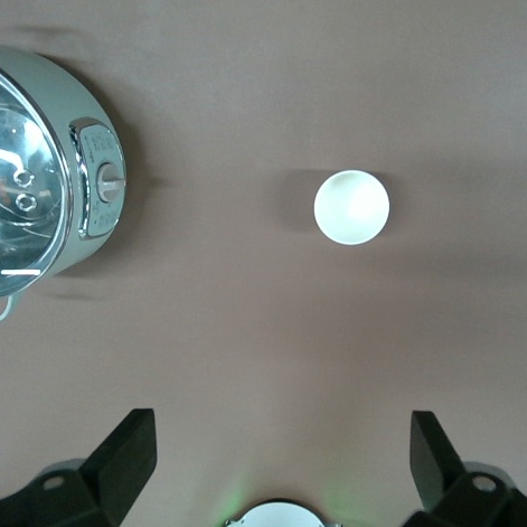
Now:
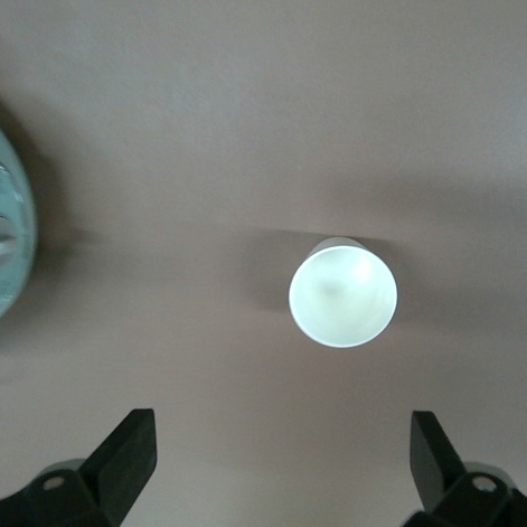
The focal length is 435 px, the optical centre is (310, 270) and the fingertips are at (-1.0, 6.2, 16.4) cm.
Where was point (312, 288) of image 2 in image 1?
[328, 201]
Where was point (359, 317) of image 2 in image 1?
[362, 222]
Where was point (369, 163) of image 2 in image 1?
[367, 115]
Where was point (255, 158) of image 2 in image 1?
[282, 116]
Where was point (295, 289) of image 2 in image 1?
[316, 202]
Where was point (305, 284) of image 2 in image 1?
[322, 199]
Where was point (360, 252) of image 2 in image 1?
[362, 175]
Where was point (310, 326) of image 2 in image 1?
[327, 229]
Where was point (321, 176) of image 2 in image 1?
[331, 126]
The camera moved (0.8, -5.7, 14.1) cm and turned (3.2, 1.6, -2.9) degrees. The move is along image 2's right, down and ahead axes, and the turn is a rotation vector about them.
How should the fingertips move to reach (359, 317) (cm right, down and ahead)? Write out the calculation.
In image 1: (362, 222)
Lens distortion: small
Without the rotation = (362, 222) rotated by (-3.2, -1.6, 2.9) degrees = (351, 249)
Disparity in y = 249 − 317 = -68 px
Pixels from centre = 249 − 270 = -21 px
Depth = (focal length × move down − pixels from centre × move ahead) / disparity = (435 × (-5.7) − (-21) × 14.1) / (-68) = (-2479.5 − (-296.1)) / (-68) = -2183.4 / (-68) = 32.1 cm
Right of the camera = (x − centre x) × depth / focal length = (359 − 310) × 32.1 / 435 = 3.6 cm
Down from the camera = (y − centre y) × depth / focal length = (317 − 270) × 32.1 / 435 = 3.5 cm
Offset = (right, down, depth) − fingertips = (3.6, 3.5, 32.1) − (-1.0, 6.2, 16.4) = (4.6, -2.7, 15.7) cm
Is that point where the fingertips would close? no
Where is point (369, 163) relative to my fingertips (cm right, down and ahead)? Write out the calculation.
In image 1: (367, 115)
Lens distortion: small, but the shift is too small to rely on once the turn is undone
Depth by eye ≈ 36.6 cm
Right of the camera = (x − centre x) × depth / focal length = (369 − 310) × 36.6 / 435 = 5.0 cm
Down from the camera = (y − centre y) × depth / focal length = (163 − 270) × 36.6 / 435 = -9.0 cm
Offset = (right, down, depth) − fingertips = (5.0, -9.0, 36.6) − (-1.0, 6.2, 16.4) = (6.0, -15.2, 20.2) cm
Is that point where the fingertips would close? no
